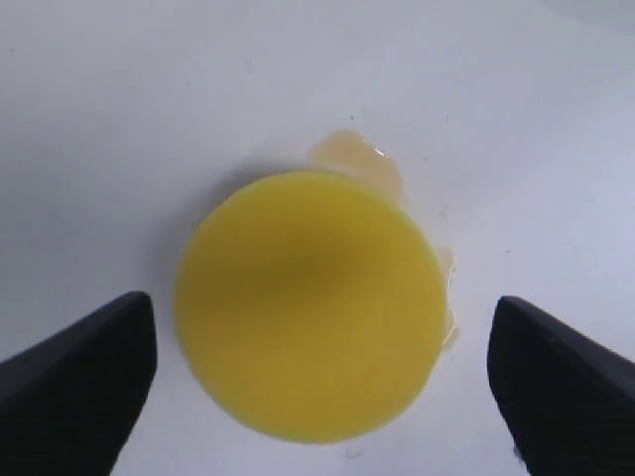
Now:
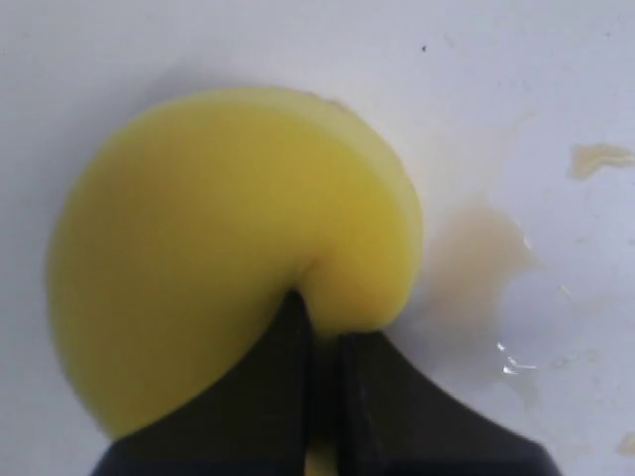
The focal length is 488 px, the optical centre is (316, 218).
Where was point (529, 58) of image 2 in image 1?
[399, 132]
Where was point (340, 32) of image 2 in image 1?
[298, 110]
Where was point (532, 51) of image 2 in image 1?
[401, 129]
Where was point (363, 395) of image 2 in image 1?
on the gripper
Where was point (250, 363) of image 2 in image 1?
on the gripper
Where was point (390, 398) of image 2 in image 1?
on the gripper
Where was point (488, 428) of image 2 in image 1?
on the gripper
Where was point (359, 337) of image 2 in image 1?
on the gripper
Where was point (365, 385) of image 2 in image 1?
on the gripper
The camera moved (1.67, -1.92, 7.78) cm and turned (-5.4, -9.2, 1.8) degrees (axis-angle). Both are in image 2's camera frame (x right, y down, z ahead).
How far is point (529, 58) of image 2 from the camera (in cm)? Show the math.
Match in image 1: (399, 132)
Lens distortion: small
Corrected for the turn = (399, 132) rotated by (5.4, 9.2, -1.8) degrees = (482, 75)
Parallax in x = 482 - 529 = -47 px
Pixels from centre = 482 - 316 = 166 px
Depth = (focal length · move right - pixels from centre · move ahead) / parallax = (488 · 1.67 - 166 · 7.78) / (-47) = (814.96 - 1291.48) / (-47) = -476.52 / (-47) = 10.1 cm
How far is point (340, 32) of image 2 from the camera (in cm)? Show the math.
Match in image 1: (298, 110)
Lens distortion: small
Corrected for the turn = (298, 110) rotated by (5.4, 9.2, -1.8) degrees = (373, 59)
Parallax in x = 373 - 340 = 33 px
Pixels from centre = 373 - 316 = 57 px
Depth = (focal length · move right - pixels from centre · move ahead) / parallax = (488 · 1.67 - 57 · 7.78) / 33 = (814.96 - 443.46) / 33 = 371.5 / 33 = 11.3 cm
